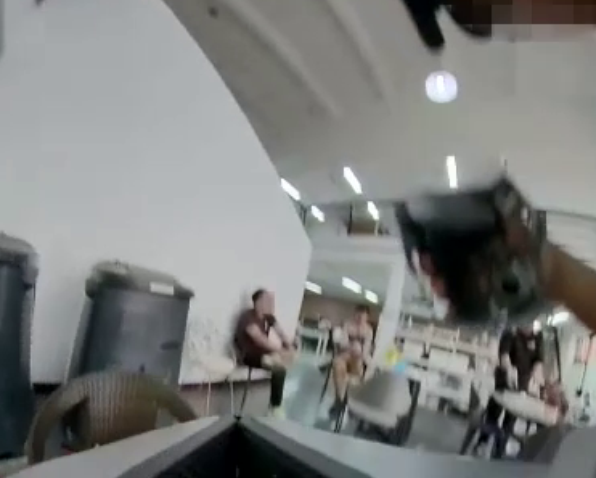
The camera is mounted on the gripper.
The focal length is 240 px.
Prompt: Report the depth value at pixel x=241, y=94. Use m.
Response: 6.32 m

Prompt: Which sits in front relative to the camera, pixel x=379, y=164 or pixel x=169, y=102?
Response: pixel x=169, y=102

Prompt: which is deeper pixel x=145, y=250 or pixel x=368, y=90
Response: pixel x=368, y=90

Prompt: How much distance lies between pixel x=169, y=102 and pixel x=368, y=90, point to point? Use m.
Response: 5.50 m

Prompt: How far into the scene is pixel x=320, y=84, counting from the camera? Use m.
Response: 5.99 m

